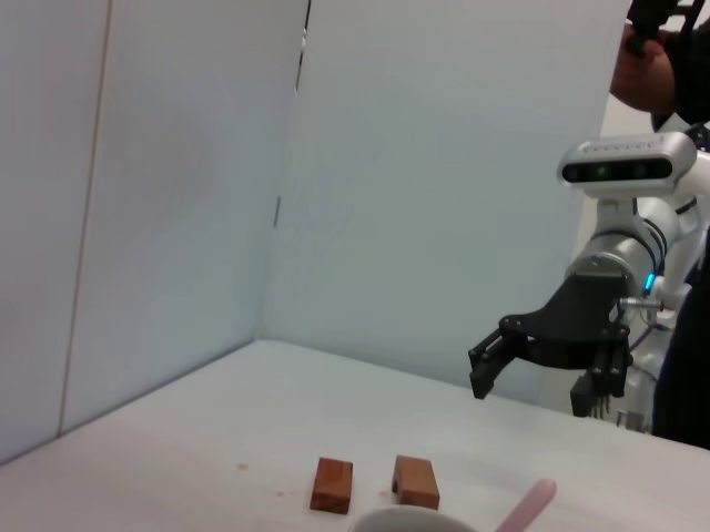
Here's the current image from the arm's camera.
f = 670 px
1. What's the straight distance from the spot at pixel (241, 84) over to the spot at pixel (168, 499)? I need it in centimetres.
I'd say 45.7 cm.
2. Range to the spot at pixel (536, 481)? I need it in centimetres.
About 64.1 cm from the camera.
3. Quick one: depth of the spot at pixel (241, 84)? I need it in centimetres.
Roughly 76.1 cm.
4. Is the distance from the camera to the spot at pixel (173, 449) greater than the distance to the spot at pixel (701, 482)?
no
